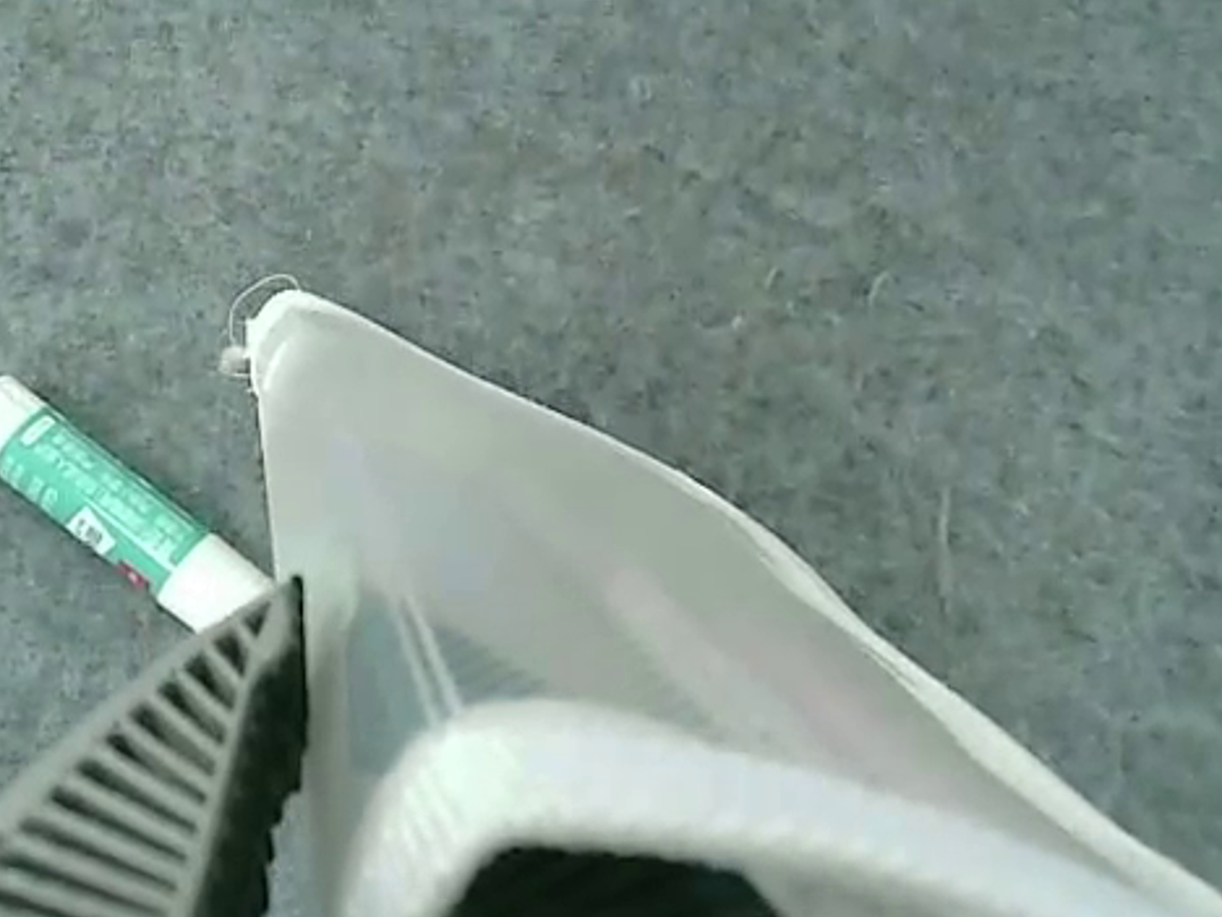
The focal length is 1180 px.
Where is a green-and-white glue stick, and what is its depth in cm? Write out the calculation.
Position in the image: (100, 508)
Edge pixels: (79, 539), (132, 472)
Size in pixels = sqrt((132 - 79)**2 + (539 - 472)**2) = 85 px
Real size ~ 2.0 cm
Depth = focal length * real size / size in pixels = 1180 * 2.0 / 85 = 27.8 cm
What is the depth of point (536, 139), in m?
0.33
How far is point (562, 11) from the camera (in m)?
0.34
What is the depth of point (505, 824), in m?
0.10
